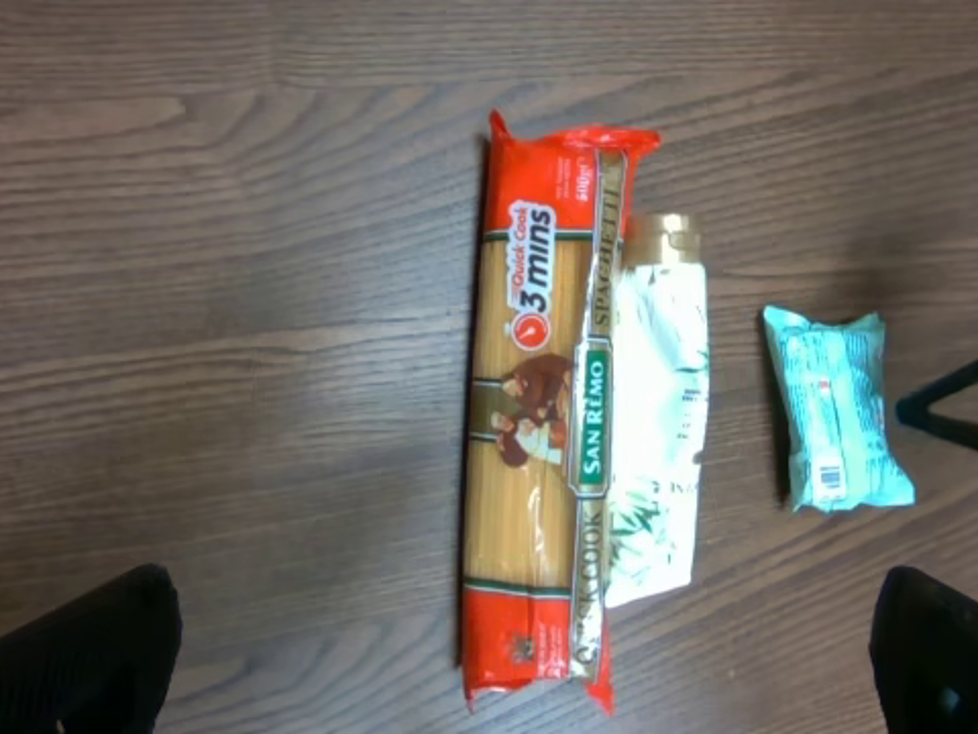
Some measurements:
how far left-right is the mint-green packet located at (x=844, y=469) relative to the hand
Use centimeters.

right by 19.5 cm

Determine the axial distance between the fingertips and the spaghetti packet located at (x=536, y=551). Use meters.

about 0.190 m

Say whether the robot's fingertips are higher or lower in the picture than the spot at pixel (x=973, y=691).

higher

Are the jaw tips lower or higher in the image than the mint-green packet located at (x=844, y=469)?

lower

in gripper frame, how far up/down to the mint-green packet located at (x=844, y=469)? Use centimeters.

down by 15.2 cm

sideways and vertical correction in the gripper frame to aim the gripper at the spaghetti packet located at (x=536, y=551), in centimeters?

right by 1.2 cm, then down by 15.9 cm

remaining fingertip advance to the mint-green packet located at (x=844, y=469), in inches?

about 9.9 in

